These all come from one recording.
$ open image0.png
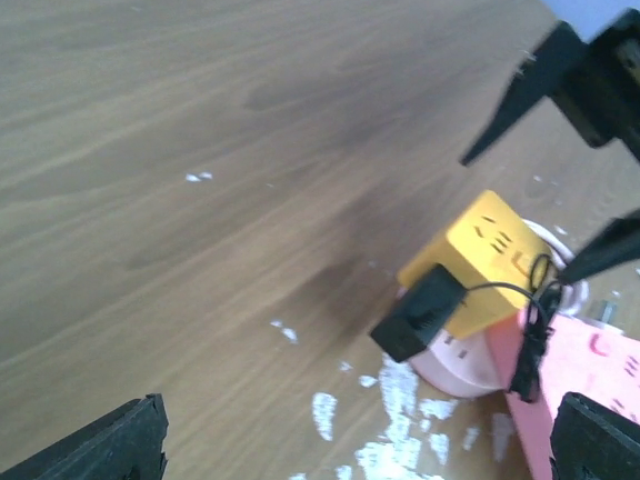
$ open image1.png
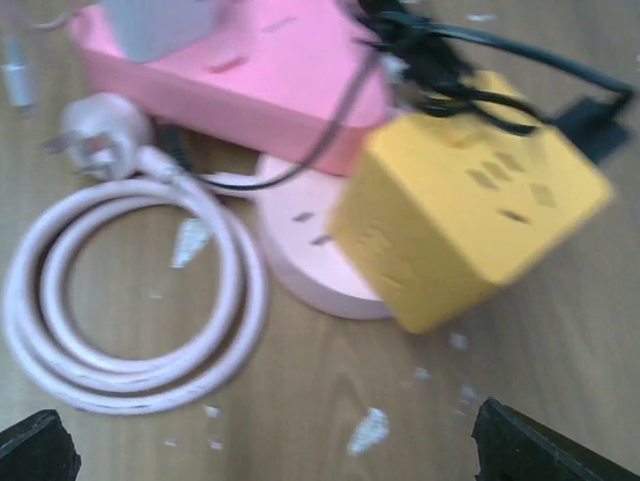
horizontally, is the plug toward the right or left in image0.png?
right
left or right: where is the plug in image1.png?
left
